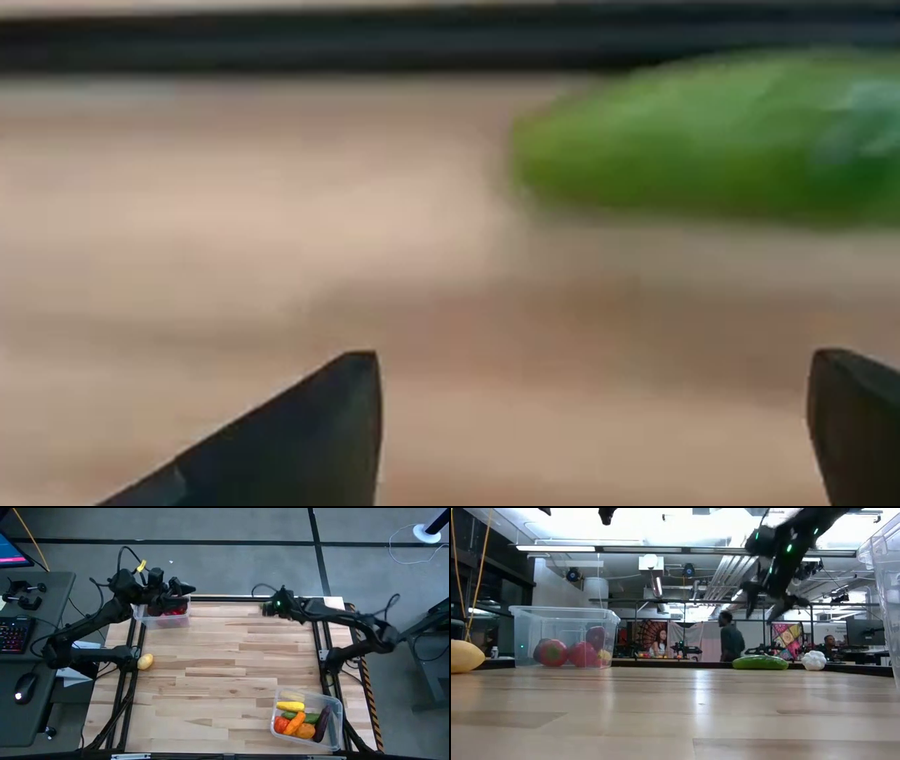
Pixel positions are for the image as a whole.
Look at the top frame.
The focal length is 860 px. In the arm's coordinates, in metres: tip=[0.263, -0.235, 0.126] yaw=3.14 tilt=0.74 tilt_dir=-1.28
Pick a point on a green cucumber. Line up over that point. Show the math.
Green cucumber: at (841, 141)
Spot straight below the gripper: (693, 467)
Gap right in the image ≈ 0.042 m
Gap up in the image ≈ 0.072 m
Image right, in the arm's axes = (cos(yaw), sin(yaw)) = (cos(3.14), sin(3.14)) = (-1.000, 0.002)
Image up, in the arm's axes = (-sin(yaw), cos(yaw)) = (-0.002, -1.000)
Move = gap right × image right + gap up × image up = 0.042 × (-1.000, 0.002) + 0.072 × (-0.002, -1.000) = (-0.042, -0.072) m
New position = tip + move = (0.263, -0.235) + (-0.042, -0.072) = (0.221, -0.307) m
Distance to move = √((-0.042)² + (-0.072)²) = 0.083 m
Lined up already (within 0.02 m)? 0.083 ≥ 0.02, so no
